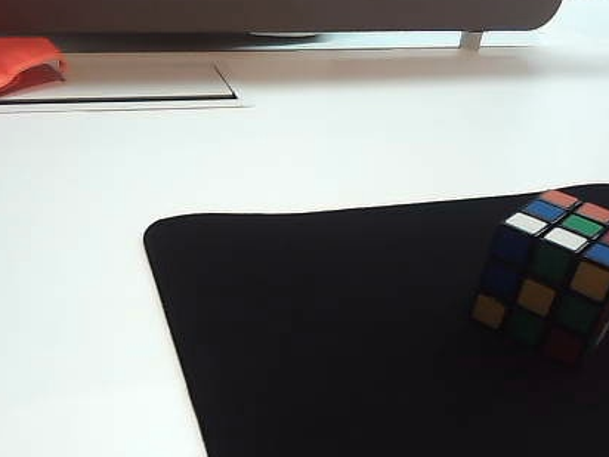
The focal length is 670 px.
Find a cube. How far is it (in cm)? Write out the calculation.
Position in the image: (566, 259)
Endpoints: (525, 343), (591, 203)
Size in pixels = √((591 − 525)² + (343 − 203)²) = 155 px
Real size ≈ 7.8 cm
Distance from the camera = focal length × real size ÷ size in pixels = 670 × 7.8 ÷ 155 = 33.7 cm
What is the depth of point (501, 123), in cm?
59.8
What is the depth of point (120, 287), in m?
0.359
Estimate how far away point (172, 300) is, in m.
0.349
